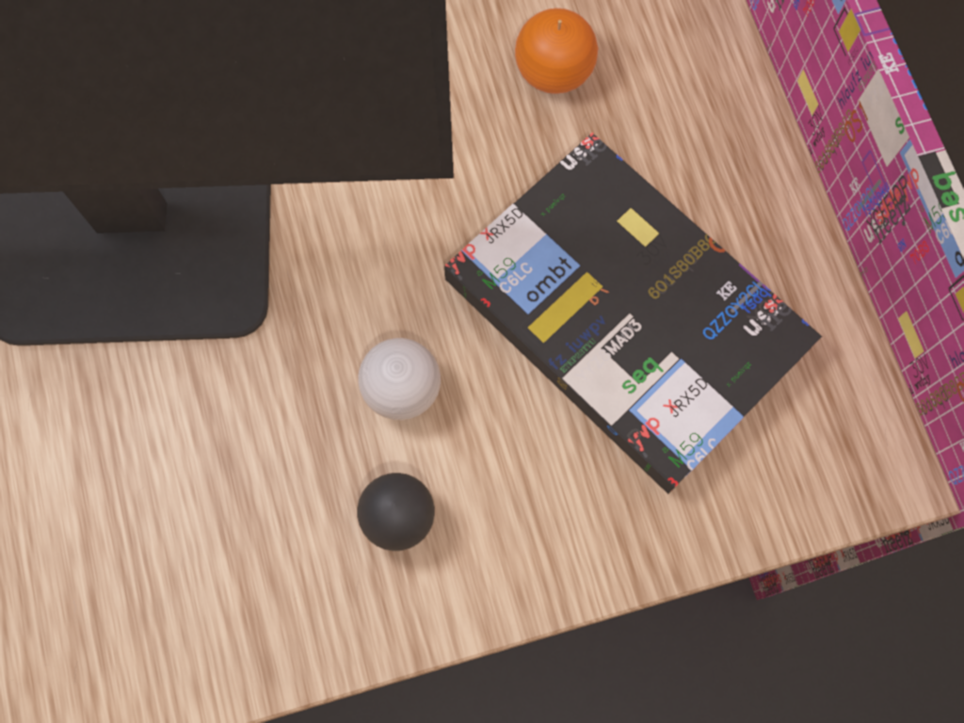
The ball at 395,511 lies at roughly 77cm from the camera.
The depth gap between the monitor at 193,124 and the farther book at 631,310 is 14cm.
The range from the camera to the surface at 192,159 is 75cm.
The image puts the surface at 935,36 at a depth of 170cm.
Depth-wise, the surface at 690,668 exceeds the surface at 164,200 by 54cm.
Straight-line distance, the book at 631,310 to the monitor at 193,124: 35cm.
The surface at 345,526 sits 82cm from the camera.
